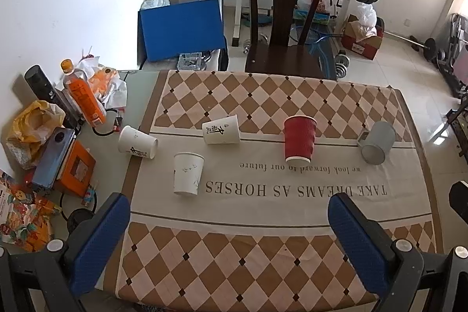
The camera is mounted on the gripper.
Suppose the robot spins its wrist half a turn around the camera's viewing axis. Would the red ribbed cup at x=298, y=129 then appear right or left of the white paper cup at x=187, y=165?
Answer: left
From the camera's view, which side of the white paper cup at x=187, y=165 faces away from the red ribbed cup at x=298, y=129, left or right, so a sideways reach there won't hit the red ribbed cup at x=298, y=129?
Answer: left
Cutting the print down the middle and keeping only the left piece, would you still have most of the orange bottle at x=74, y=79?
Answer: yes
